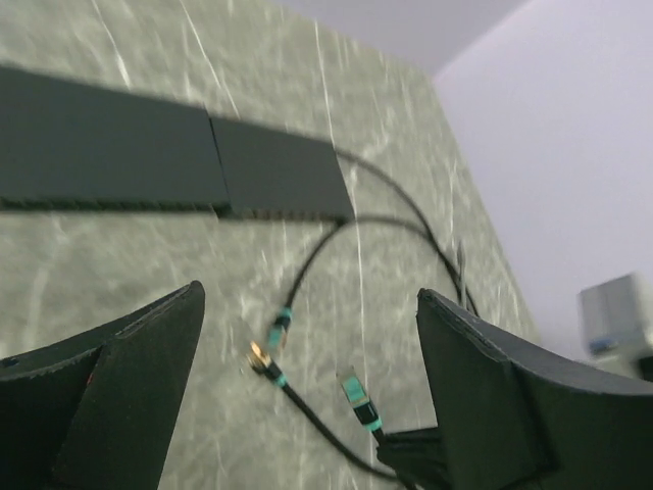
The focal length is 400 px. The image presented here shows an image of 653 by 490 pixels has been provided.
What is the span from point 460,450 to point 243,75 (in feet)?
1.483

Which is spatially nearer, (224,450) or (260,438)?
(224,450)

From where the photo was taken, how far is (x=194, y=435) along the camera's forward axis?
0.277 metres

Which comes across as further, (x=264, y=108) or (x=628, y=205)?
(x=628, y=205)

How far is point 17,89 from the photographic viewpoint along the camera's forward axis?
10.35 inches

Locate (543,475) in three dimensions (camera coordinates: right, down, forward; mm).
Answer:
(38, 39, 68)

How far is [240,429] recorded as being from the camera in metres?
0.300

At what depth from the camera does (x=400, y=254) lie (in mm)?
525

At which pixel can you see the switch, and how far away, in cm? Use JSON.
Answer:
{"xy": [277, 173], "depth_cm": 39.4}

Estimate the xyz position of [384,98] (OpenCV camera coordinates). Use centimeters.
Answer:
(9.9, -25.1, 67.0)

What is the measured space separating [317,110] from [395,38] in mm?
303

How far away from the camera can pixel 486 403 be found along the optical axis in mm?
87

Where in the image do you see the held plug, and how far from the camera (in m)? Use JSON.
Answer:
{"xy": [357, 396], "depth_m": 0.234}

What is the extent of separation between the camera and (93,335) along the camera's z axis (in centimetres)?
9.5

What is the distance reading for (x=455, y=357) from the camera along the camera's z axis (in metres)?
0.108

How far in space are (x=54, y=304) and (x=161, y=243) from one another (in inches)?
3.39

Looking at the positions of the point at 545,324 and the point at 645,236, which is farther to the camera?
the point at 545,324

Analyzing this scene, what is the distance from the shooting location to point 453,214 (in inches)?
26.44

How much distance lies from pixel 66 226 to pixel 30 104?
83 mm
